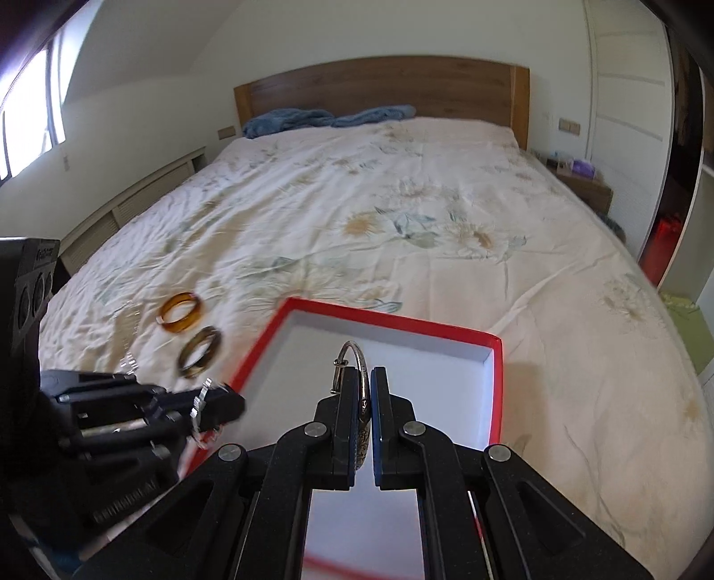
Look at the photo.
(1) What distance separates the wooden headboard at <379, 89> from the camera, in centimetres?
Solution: 123.3cm, roughly.
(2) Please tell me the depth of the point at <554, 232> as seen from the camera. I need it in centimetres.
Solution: 40.0cm or so.
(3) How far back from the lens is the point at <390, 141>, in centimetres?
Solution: It's 94.1cm away.
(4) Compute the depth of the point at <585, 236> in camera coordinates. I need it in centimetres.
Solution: It's 38.2cm away.
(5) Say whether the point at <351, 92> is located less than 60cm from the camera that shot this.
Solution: no
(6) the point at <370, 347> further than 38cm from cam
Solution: no
